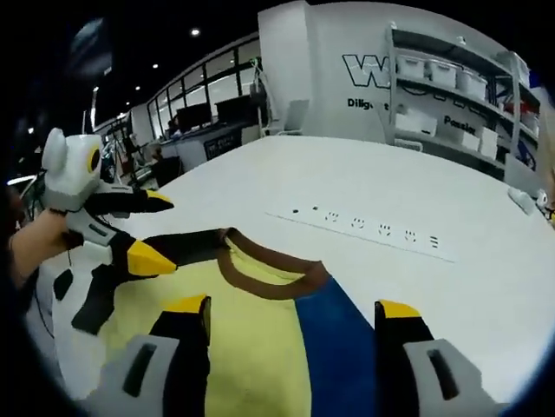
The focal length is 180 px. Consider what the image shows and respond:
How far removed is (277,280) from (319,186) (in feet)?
0.781

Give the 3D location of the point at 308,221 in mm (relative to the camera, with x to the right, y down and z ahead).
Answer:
(32, 5, 282)

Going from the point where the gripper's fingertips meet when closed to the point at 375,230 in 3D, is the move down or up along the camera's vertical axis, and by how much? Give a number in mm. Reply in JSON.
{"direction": "up", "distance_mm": 36}

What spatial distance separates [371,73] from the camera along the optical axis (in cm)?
152.0

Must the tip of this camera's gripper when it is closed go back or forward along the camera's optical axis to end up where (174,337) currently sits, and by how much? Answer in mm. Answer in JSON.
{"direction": "back", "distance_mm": 68}

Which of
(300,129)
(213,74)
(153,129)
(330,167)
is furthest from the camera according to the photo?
(153,129)

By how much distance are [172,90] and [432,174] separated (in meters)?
5.947

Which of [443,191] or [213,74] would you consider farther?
[213,74]

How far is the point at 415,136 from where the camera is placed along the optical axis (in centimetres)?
125.8

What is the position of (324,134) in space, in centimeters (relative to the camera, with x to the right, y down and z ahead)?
(50.2, -112.7, 226.5)

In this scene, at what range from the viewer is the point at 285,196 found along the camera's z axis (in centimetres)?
35.0

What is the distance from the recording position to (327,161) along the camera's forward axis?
0.500 metres

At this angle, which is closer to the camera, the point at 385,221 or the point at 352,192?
the point at 385,221

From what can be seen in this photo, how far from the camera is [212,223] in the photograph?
0.986ft

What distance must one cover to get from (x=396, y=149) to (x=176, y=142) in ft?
7.664

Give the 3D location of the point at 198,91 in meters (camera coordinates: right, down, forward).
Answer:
(-2.136, -3.004, 3.221)

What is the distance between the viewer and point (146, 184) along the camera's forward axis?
2944 millimetres

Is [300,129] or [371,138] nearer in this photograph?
[300,129]

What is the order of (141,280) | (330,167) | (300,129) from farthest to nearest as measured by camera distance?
(300,129)
(330,167)
(141,280)

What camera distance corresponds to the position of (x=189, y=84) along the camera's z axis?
319.8cm

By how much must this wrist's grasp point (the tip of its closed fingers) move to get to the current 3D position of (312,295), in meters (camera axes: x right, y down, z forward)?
(0.014, 0.023, 0.044)

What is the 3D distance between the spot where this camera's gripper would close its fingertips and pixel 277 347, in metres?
0.062

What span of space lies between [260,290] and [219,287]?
0.163 ft

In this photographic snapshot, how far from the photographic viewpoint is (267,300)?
0.172 metres

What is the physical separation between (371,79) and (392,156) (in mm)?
1912

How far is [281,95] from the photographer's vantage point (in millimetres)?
1913

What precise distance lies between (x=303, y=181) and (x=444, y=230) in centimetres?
30.5
